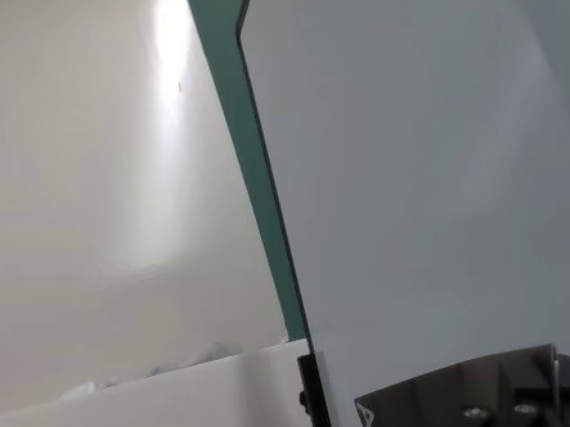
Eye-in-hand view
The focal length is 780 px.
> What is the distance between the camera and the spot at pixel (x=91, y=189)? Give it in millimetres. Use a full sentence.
Seen from the camera, the spot at pixel (x=91, y=189) lies at a depth of 1381 millimetres.
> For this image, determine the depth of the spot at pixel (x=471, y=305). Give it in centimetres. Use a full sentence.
In camera coordinates, the spot at pixel (x=471, y=305) has a depth of 48.3 centimetres.
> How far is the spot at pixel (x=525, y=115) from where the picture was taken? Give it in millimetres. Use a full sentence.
The depth of the spot at pixel (x=525, y=115) is 388 millimetres.
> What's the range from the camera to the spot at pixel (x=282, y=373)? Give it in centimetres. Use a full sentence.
The depth of the spot at pixel (x=282, y=373) is 109.6 centimetres.
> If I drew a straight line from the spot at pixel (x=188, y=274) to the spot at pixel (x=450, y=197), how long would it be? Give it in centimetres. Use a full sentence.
The spot at pixel (x=188, y=274) and the spot at pixel (x=450, y=197) are 90.7 centimetres apart.
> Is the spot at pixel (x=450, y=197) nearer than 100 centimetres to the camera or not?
yes
